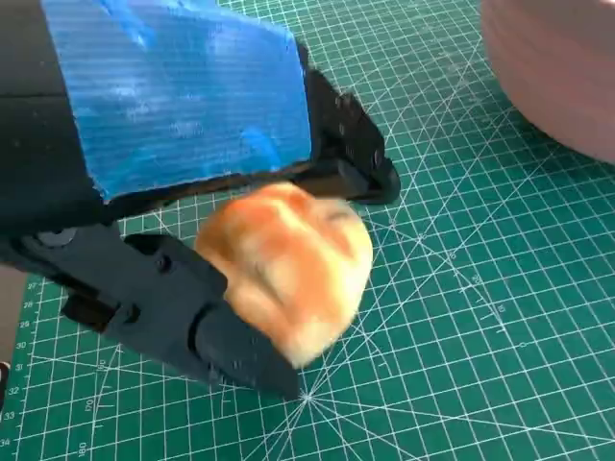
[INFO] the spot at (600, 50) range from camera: 12.0 cm
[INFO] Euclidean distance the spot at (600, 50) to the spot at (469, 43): 15.2 cm
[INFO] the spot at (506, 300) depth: 16.4 cm
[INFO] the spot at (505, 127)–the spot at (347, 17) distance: 14.6 cm
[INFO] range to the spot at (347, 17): 27.9 cm
